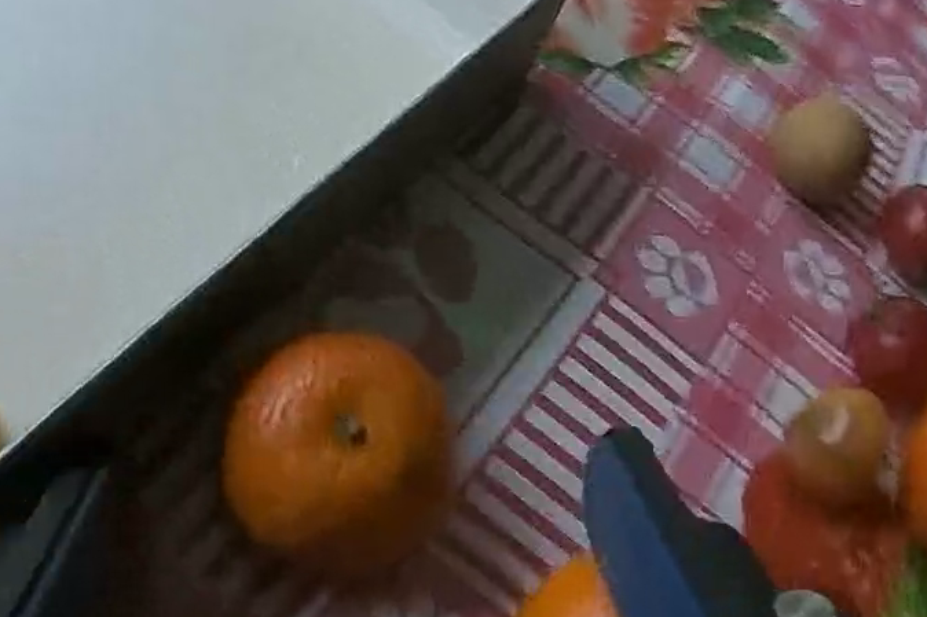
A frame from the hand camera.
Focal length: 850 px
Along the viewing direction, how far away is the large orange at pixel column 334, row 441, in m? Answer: 0.114 m.
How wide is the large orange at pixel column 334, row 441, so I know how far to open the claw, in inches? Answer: 1.3 in
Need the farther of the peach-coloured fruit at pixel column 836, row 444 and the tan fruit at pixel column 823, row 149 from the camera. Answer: It's the tan fruit.
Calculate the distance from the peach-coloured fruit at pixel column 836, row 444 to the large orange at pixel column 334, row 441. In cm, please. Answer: Estimated: 9.8 cm.
